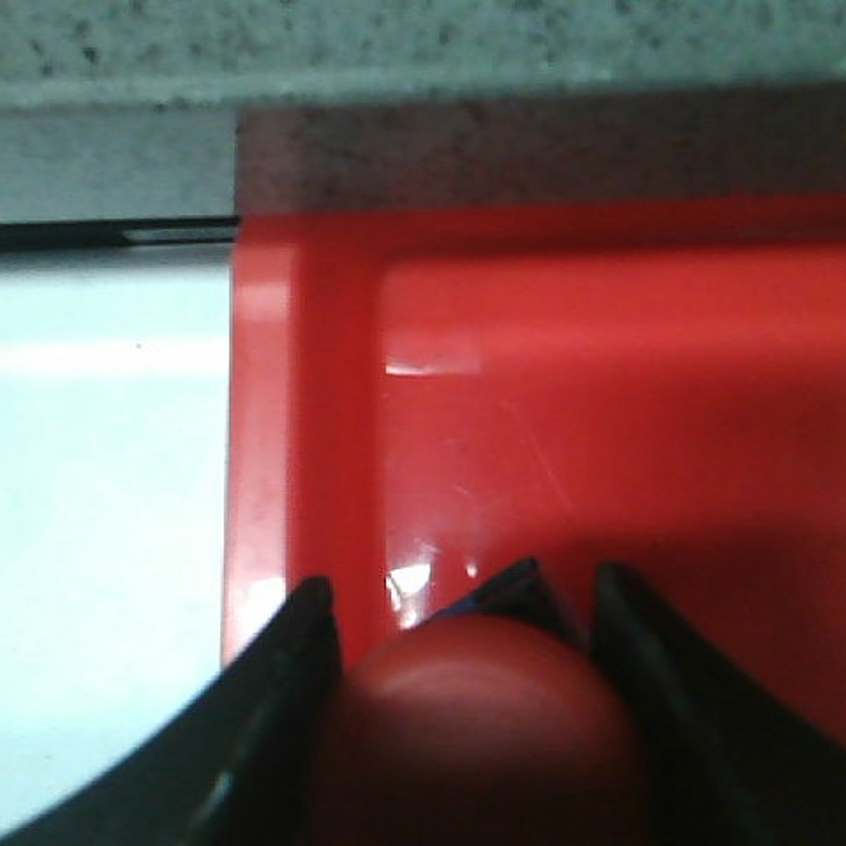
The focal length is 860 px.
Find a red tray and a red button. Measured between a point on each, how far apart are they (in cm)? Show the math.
Red tray: at (691, 390), depth ~ 18.9 cm
Red button: at (492, 732), depth ~ 8.7 cm
Offset in the image plane ~ 5.9 cm
Depth offset = 18.9 - 8.7 = 10.2 cm
Total distance = sqrt(offset in the image plane**2 + depth offset**2) = sqrt(5.9**2 + 10.2**2) = 11.8 cm
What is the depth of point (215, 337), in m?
0.200
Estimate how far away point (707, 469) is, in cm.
18.6
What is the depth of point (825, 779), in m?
0.067
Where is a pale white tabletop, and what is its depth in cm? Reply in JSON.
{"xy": [57, 496], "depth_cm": 19.8}
